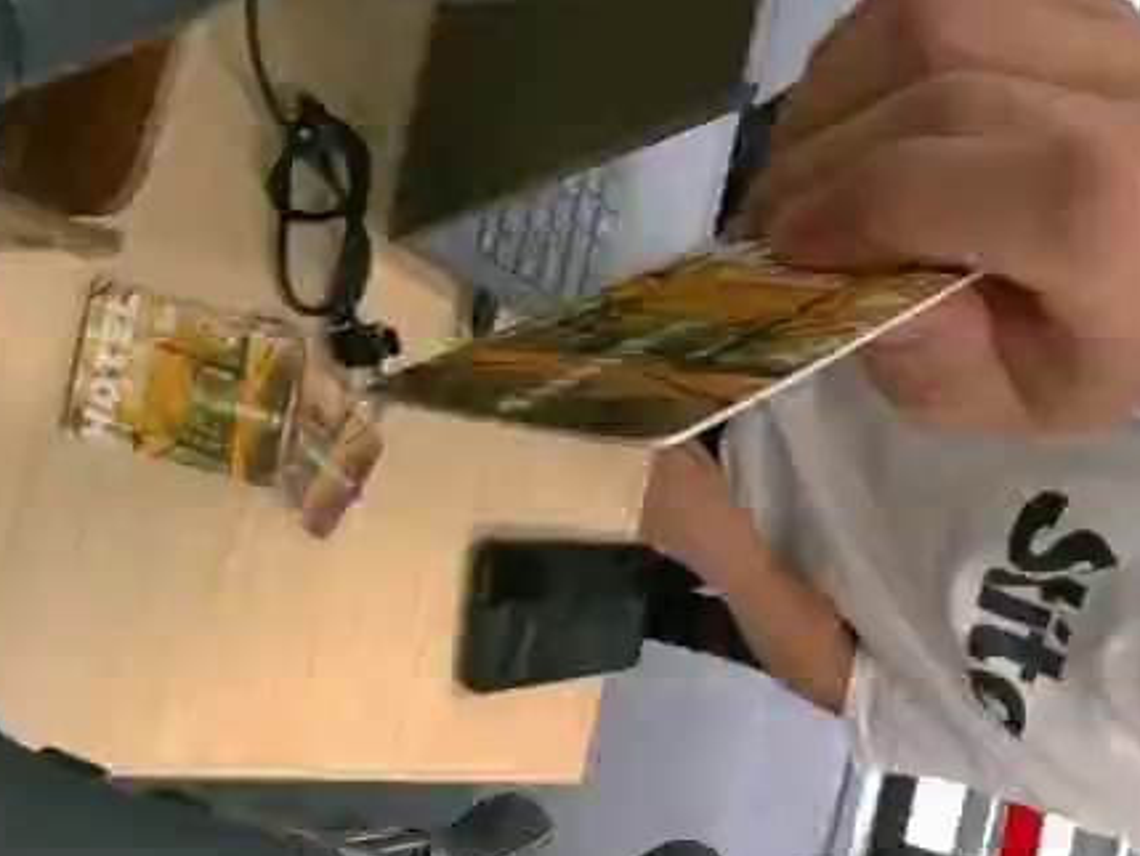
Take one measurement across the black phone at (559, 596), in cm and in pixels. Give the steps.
Real size ~ 7.7 cm
Endpoints: (559, 540), (559, 679)
Size in the image = 679 - 540 = 139 px
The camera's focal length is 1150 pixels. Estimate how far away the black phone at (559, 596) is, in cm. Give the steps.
Depth = focal length * real size / size in the image = 1150 * 7.7 / 139 = 63.7 cm
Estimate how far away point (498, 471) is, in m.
0.58
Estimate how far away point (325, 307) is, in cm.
45.3
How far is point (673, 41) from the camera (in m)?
0.30
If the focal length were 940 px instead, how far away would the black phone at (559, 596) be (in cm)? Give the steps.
Depth = focal length * real size / size in the image = 940 * 7.7 / 139 = 52.1 cm
